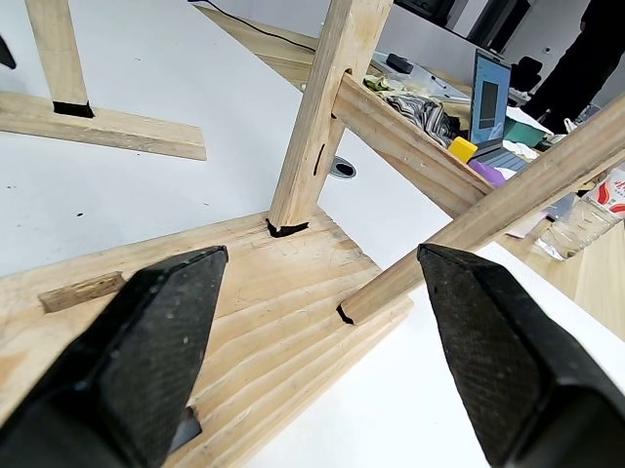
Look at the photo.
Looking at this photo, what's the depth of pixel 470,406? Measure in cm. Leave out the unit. 6.9
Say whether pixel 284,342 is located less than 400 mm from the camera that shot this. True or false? True.
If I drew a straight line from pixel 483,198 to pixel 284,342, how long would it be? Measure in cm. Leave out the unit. 13.5
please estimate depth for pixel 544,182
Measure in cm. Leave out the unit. 11.7
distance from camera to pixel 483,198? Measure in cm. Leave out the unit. 13.8
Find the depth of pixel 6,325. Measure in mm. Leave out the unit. 141
